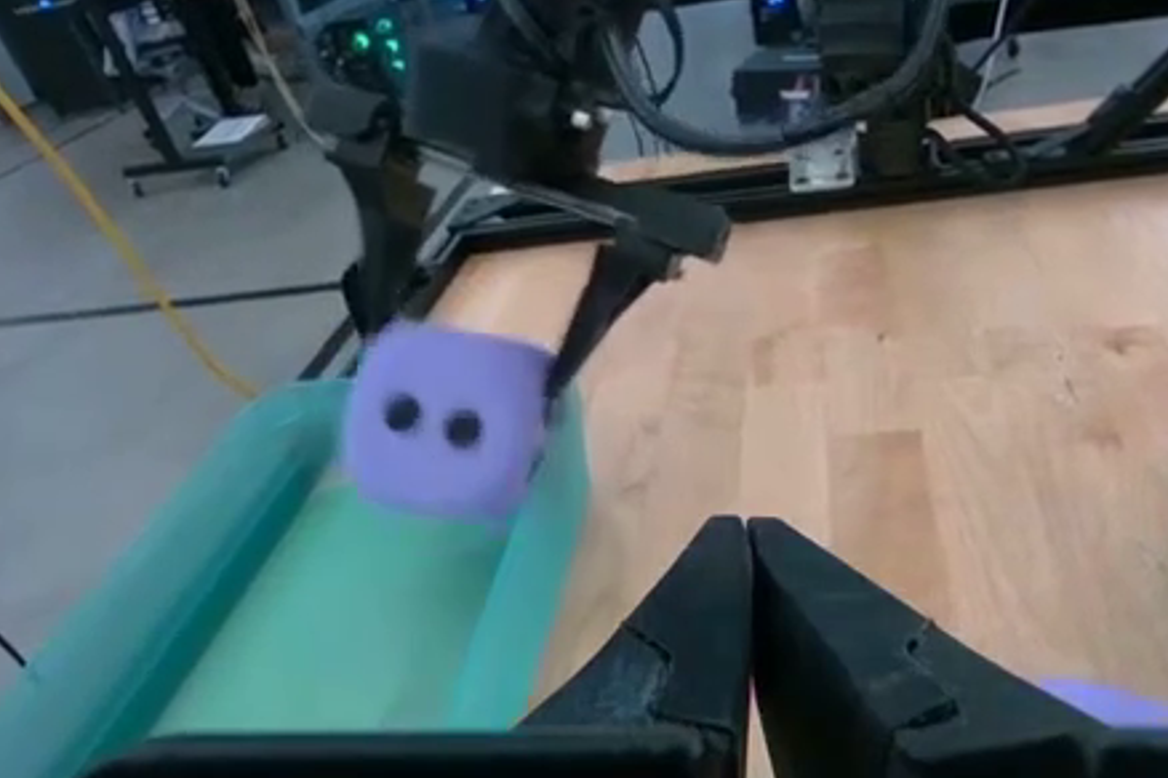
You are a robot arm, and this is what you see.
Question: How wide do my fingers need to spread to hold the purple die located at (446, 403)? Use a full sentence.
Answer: To fit around the purple die located at (446, 403), the fingers should spread 8.0cm.

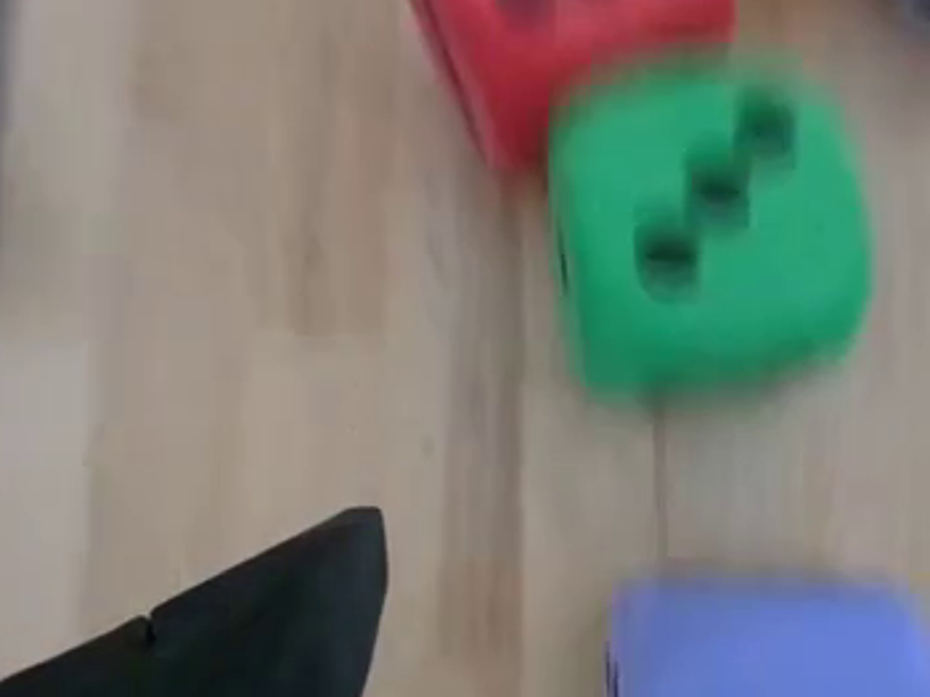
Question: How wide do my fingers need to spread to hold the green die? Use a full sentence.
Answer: To fit around the green die, the fingers should spread 7.9cm.

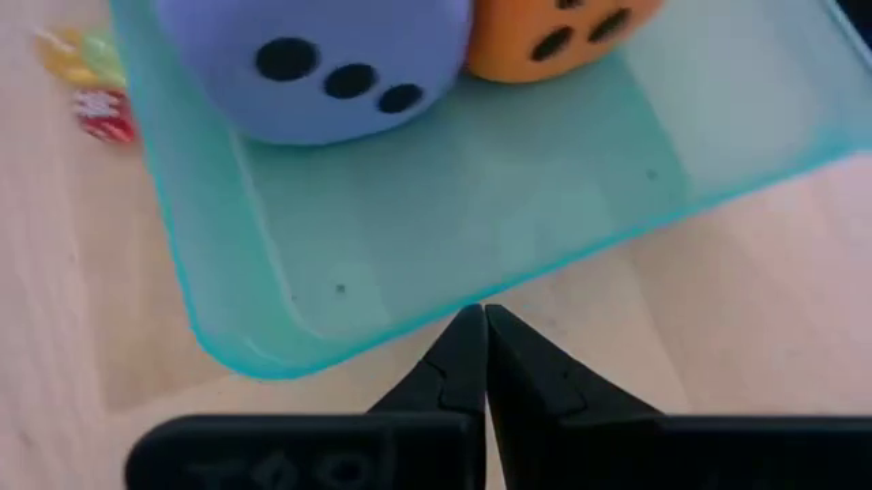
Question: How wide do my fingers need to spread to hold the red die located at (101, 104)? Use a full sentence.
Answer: To fit around the red die located at (101, 104), the fingers should spread 2.0cm.

